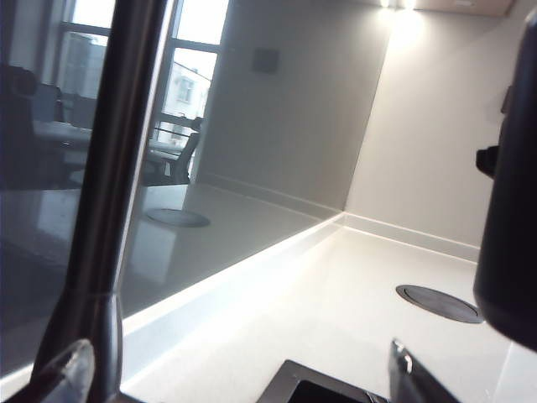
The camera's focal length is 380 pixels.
- In the end effector frame, what up/down move lines me up with the faucet at (118, 168)? (in millimeters)
= 10 up
- How far is the mug at (513, 218) from where the fingertips are? (in millimeters) Leave out the unit.
= 97
- How far should I advance the hand so its fingertips are level with the faucet at (118, 168)? (in millimeters) Leave out the unit.
= 92
- What's the sideways correction so the jaws line up with the faucet at (118, 168)? (in millimeters)
= 62 to the left
